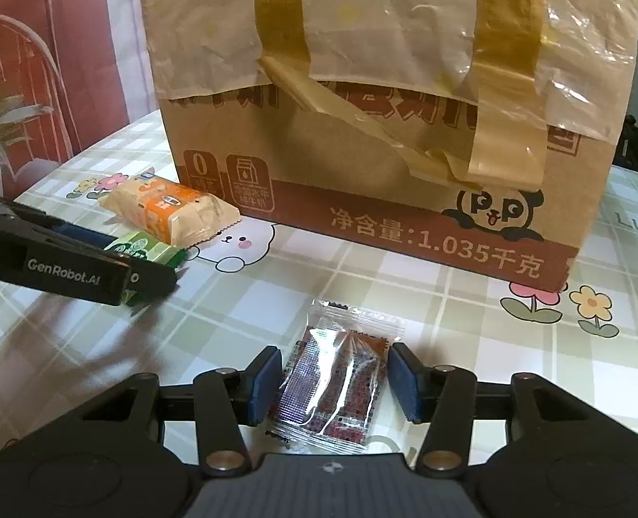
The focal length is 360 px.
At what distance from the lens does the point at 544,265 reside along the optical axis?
0.171 metres

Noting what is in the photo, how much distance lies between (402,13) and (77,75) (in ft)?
1.794

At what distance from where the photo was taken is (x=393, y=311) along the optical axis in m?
0.186

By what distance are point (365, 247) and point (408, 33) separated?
0.129m

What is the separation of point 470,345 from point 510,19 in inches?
5.85

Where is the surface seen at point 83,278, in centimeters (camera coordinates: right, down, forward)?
(-10.0, 0.8, 13.4)

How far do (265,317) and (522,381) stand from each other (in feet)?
0.446

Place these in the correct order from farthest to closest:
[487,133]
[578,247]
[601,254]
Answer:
[601,254] → [578,247] → [487,133]

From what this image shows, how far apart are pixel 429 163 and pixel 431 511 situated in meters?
0.103

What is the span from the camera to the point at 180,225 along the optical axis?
8.85 inches

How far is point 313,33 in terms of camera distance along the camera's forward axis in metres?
0.153

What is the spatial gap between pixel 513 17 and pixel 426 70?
0.047m

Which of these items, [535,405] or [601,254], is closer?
[535,405]

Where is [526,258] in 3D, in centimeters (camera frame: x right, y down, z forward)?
(11.0, 0.0, 17.5)

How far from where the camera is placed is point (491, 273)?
191 mm

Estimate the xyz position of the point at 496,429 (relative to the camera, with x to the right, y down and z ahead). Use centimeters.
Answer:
(7.1, 6.8, 12.4)

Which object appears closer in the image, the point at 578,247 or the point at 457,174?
the point at 457,174

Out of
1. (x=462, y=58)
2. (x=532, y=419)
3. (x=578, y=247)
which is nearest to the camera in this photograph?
(x=532, y=419)

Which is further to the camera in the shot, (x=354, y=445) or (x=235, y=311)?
(x=235, y=311)

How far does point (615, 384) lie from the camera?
0.425 ft

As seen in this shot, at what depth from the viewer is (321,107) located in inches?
4.52

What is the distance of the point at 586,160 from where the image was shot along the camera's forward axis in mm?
129

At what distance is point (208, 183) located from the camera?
0.845ft
